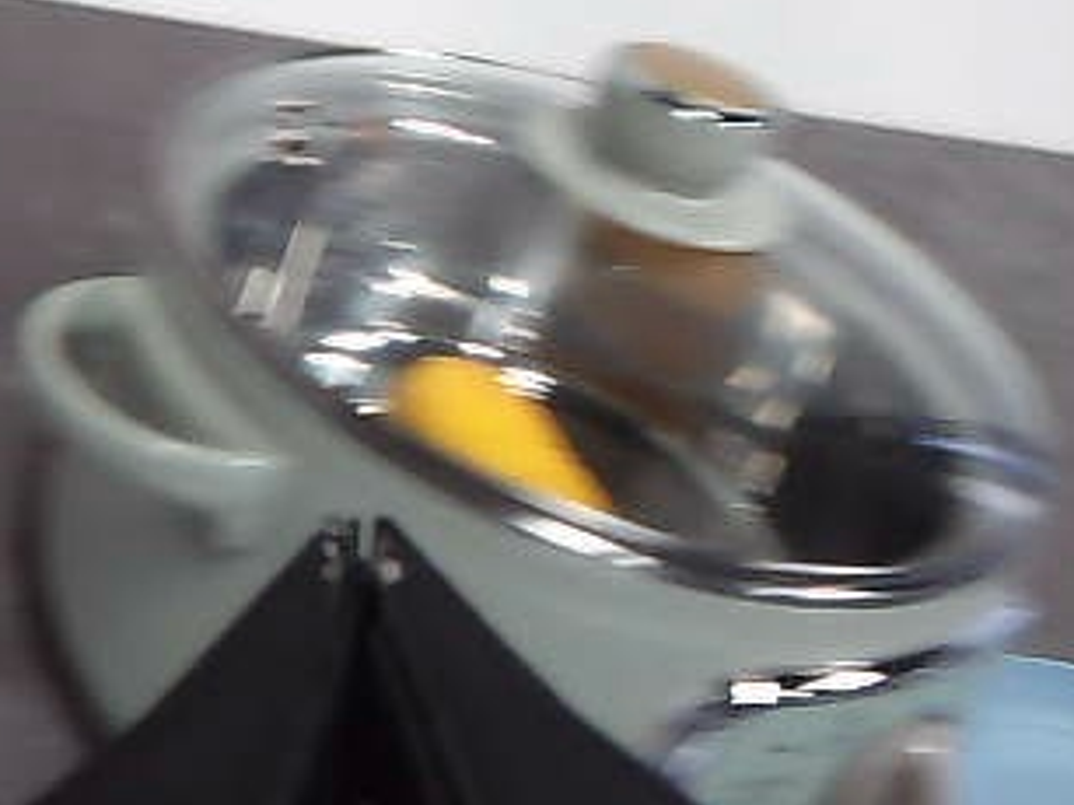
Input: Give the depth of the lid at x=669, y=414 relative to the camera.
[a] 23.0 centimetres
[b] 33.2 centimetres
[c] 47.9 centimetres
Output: c
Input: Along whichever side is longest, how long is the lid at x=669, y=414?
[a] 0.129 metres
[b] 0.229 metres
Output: b
